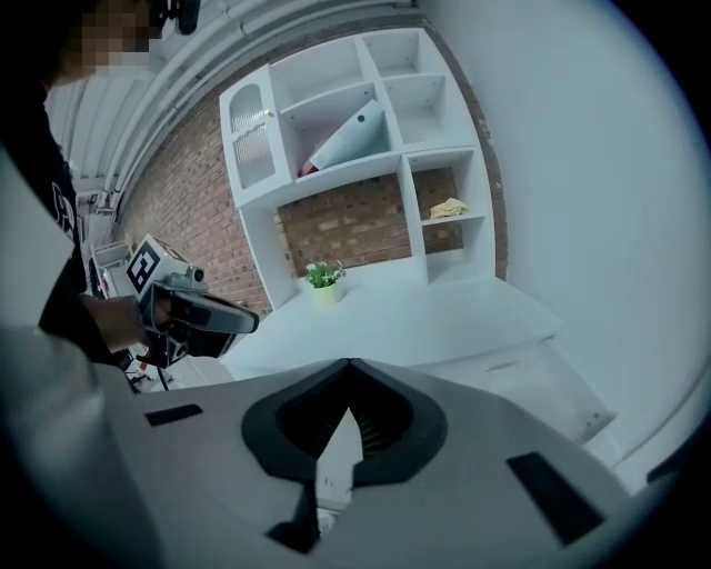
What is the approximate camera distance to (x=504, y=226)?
2.467 feet

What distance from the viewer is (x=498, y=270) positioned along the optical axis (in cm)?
84.1

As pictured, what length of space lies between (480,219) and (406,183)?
0.33 m

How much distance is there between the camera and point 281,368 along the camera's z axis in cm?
39.0

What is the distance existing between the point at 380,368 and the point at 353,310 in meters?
0.52

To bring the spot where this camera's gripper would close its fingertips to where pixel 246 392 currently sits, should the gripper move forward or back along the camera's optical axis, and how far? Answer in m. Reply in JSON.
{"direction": "back", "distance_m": 0.049}

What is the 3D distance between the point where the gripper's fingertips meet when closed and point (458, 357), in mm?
322

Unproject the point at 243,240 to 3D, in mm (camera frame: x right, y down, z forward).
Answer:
(-747, -263, 1028)

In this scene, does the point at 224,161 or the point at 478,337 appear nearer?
the point at 478,337

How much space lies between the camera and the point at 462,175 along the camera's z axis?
57.0 cm

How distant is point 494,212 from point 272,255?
4.109 feet

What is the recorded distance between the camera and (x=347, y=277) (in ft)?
2.97

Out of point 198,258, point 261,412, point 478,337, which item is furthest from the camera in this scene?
point 198,258

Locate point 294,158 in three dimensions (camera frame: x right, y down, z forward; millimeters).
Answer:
(-237, -501, 590)

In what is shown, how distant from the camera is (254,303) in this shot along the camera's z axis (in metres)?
1.19

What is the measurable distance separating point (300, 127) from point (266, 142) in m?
0.20

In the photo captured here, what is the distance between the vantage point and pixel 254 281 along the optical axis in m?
1.12

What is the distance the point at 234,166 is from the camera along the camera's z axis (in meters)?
0.56

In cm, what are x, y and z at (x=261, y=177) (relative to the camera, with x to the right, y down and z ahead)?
(-37.1, -41.7, 57.9)

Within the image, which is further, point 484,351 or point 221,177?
point 221,177

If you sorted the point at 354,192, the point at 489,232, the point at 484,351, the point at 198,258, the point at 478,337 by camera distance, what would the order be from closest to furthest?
1. the point at 484,351
2. the point at 478,337
3. the point at 489,232
4. the point at 354,192
5. the point at 198,258

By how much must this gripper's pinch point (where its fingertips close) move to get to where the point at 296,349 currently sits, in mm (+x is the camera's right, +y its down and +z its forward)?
(-157, 156, 351)

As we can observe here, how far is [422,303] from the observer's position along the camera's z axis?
531 mm

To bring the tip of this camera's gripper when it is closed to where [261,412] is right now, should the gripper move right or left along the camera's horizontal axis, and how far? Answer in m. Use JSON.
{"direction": "left", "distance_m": 0.026}

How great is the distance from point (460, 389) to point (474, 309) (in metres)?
0.48

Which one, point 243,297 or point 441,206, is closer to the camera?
point 441,206

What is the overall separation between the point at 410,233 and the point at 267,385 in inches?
30.57
